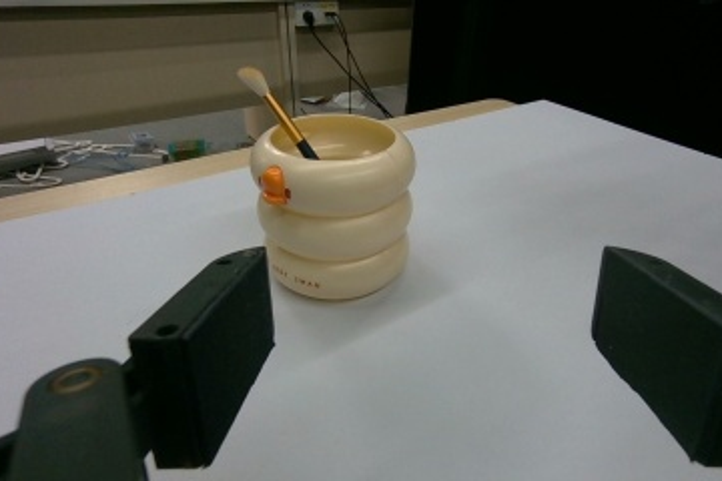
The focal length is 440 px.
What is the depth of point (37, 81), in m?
1.306
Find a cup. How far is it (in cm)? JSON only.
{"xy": [335, 207], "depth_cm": 24.6}
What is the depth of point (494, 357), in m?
0.261
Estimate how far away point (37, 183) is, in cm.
182.1
